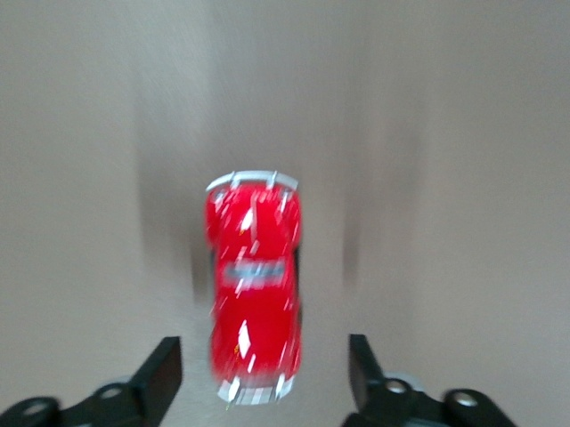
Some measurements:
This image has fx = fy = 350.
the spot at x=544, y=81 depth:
18.7 centimeters
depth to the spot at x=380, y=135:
18.0 centimeters
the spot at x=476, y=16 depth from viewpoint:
17.8 centimeters
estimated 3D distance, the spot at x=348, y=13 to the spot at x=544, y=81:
11.4 centimeters
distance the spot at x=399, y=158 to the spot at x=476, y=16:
8.4 centimeters
